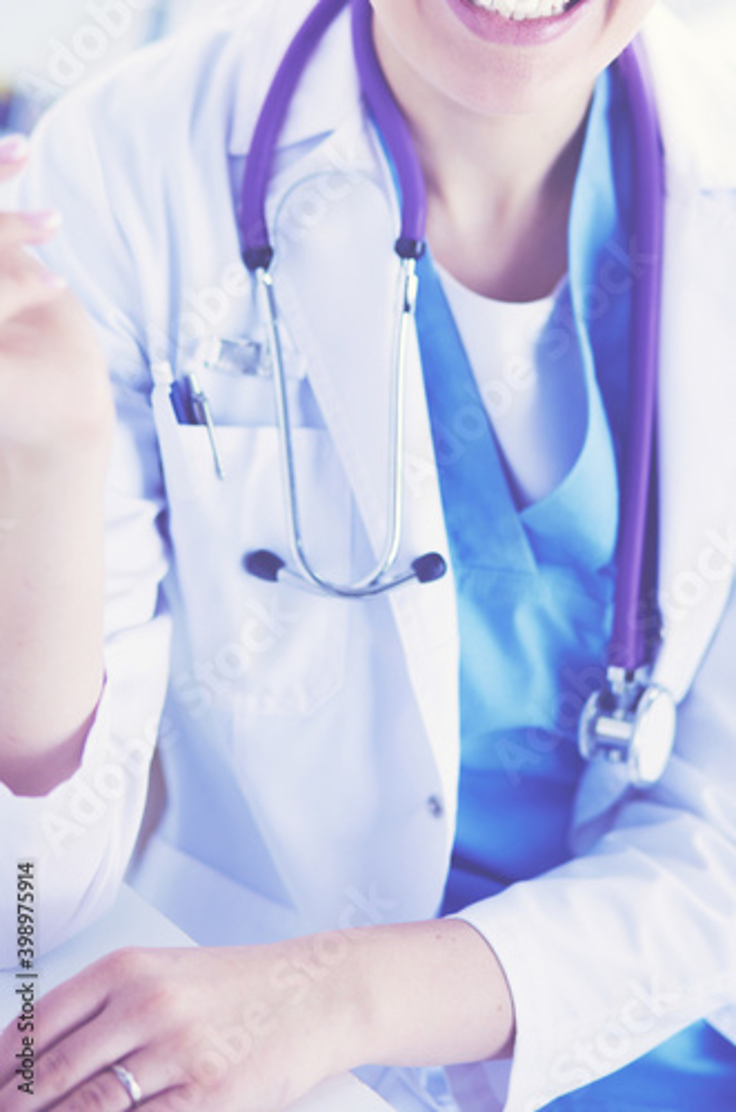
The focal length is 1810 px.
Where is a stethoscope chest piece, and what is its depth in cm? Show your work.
Position in the image: (630, 726)
Edge pixels: (610, 670), (650, 786)
Size in pixels = sqrt((650 - 610)^2 + (786 - 670)^2) = 123 px
Actual size ≈ 4.9 cm
Distance from the camera = focal length * actual size / size in pixels = 1810 * 4.9 / 123 = 72.1 cm
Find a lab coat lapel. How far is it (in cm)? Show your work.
Position in the image: (356, 385)
Edge pixels: (316, 145), (450, 799)
Size in pixels = sqrt((450 - 316)^2 + (799 - 145)^2) = 668 px
Actual size ≈ 26.4 cm
Distance from the camera = focal length * actual size / size in pixels = 1810 * 26.4 / 668 = 71.5 cm
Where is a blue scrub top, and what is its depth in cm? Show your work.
Position in the image: (532, 543)
Edge pixels: (492, 890), (605, 76)
Size in pixels = sqrt((605 - 492)^2 + (890 - 76)^2) = 822 px
Actual size ≈ 33.8 cm
Distance from the camera = focal length * actual size / size in pixels = 1810 * 33.8 / 822 = 74.4 cm
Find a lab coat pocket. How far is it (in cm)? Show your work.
Position in the image: (245, 608)
Edge pixels: (236, 428), (279, 715)
Size in pixels = sqrt((279 - 236)^2 + (715 - 428)^2) = 290 px
Actual size ≈ 11.6 cm
Distance from the camera = focal length * actual size / size in pixels = 1810 * 11.6 / 290 = 72.4 cm
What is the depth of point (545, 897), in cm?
69.1
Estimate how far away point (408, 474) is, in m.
0.711
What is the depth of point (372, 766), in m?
0.741
